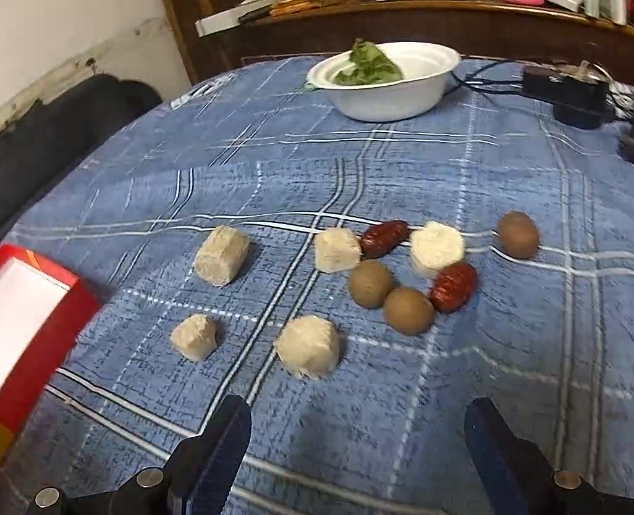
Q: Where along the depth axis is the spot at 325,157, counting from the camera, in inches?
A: Approximately 12.2 inches
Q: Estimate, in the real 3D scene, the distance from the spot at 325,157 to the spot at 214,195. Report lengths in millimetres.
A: Approximately 98 millimetres
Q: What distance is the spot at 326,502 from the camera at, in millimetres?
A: Approximately 119 millimetres
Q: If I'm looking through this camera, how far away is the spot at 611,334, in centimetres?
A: Approximately 13.5 centimetres
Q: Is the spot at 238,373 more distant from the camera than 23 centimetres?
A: No
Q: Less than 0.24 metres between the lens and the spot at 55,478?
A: Yes
